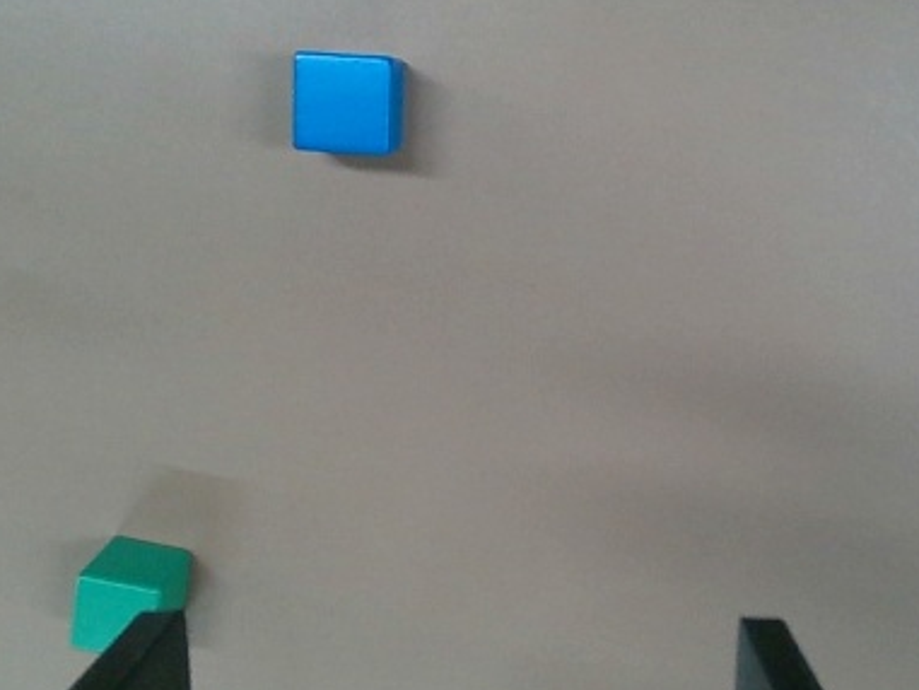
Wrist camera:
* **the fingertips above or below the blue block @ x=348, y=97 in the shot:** below
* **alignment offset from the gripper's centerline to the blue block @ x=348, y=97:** left 3.2 inches / up 5.0 inches
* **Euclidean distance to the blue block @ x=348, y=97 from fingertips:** 14.4 inches
